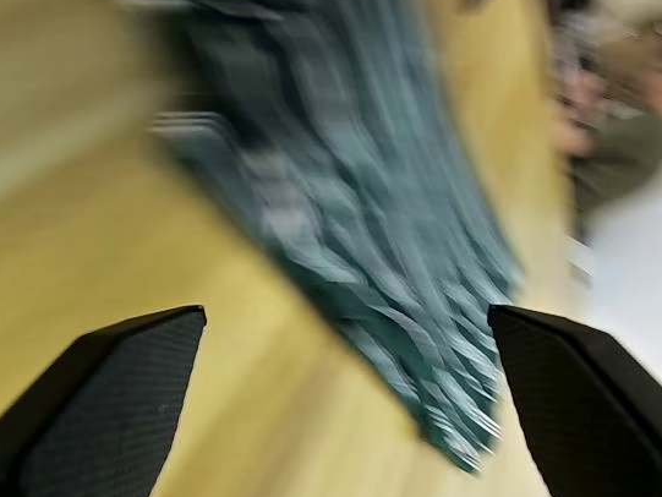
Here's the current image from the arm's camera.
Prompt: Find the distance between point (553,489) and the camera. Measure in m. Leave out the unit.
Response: 0.069

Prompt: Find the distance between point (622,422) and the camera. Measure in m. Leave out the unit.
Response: 0.051

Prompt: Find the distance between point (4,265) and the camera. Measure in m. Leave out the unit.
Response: 0.095

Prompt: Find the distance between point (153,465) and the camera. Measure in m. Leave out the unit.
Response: 0.074

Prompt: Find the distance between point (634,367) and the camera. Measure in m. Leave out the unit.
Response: 0.058

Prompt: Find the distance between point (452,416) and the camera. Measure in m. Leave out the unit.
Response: 0.261

